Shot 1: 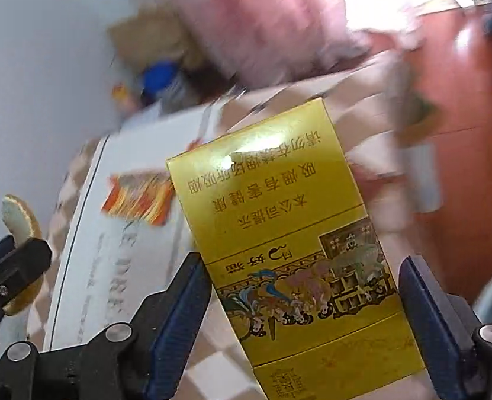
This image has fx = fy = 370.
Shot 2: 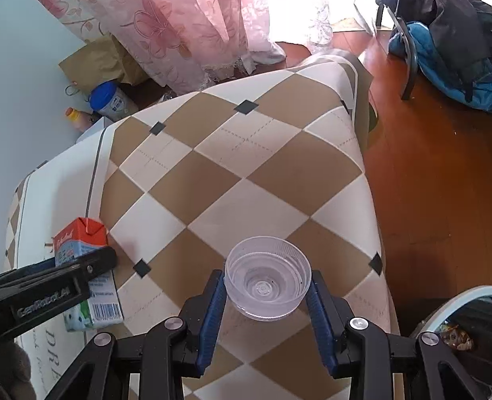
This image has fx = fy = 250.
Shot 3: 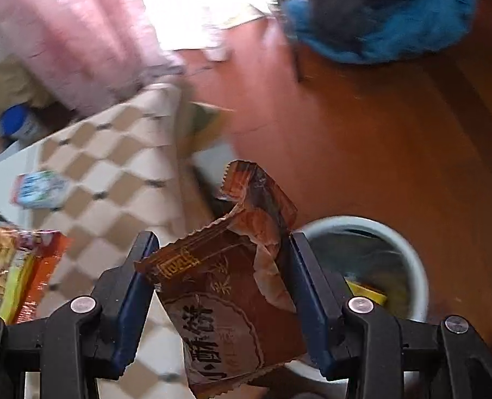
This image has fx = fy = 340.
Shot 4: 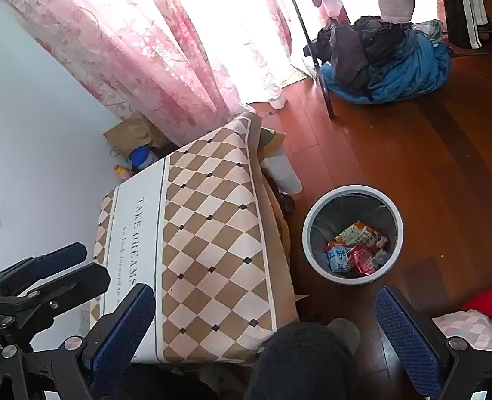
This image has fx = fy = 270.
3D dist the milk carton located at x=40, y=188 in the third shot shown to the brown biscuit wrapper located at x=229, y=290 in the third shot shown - 41.7 cm
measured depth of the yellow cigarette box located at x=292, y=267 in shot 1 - 11.4 cm
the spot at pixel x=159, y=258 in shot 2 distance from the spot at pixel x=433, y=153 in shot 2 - 68.0 cm
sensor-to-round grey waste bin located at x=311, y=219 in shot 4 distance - 65.2 cm
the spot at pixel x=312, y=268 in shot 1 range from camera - 11.3 cm
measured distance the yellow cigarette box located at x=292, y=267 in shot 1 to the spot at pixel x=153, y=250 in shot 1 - 36.7 cm
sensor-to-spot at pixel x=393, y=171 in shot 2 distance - 53.5 cm
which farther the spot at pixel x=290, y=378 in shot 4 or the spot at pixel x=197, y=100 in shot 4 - The spot at pixel x=197, y=100 in shot 4
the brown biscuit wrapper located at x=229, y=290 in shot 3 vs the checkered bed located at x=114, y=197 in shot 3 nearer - The brown biscuit wrapper
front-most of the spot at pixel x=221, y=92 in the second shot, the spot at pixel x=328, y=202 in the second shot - The spot at pixel x=328, y=202 in the second shot
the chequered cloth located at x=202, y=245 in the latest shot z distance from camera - 55.8 cm
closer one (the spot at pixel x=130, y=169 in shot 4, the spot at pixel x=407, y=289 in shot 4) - The spot at pixel x=407, y=289 in shot 4
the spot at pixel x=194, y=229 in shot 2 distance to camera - 15.8 cm
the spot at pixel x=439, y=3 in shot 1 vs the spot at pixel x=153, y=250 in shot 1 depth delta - 42.9 cm
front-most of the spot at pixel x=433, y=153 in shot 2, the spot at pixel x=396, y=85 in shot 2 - The spot at pixel x=433, y=153 in shot 2
